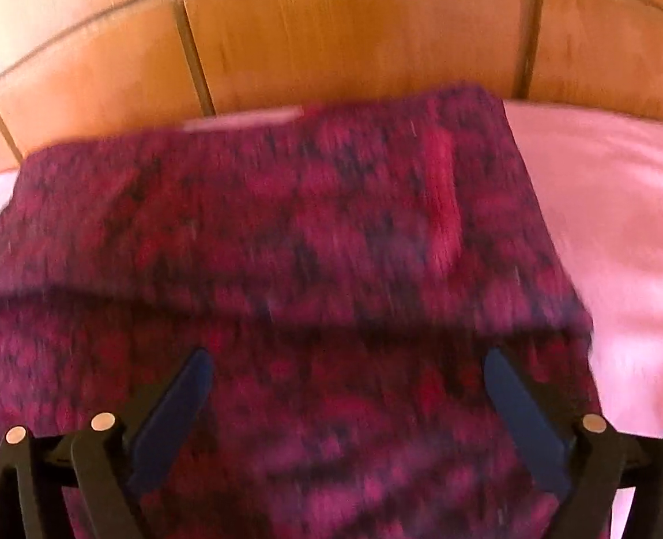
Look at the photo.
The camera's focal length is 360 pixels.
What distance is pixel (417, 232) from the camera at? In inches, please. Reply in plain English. It's about 5.0 inches away.
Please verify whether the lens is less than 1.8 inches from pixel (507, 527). no
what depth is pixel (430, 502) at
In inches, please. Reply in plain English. It's roughly 3.7 inches from the lens.
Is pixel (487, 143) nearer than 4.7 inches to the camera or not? no
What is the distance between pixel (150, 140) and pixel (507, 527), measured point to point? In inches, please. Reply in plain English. My estimate is 10.5 inches.
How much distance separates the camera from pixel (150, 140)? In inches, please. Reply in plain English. The depth is 7.8 inches.
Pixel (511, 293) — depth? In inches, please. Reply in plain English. Its depth is about 4.6 inches.
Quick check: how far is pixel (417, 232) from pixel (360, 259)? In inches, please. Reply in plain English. 0.9 inches
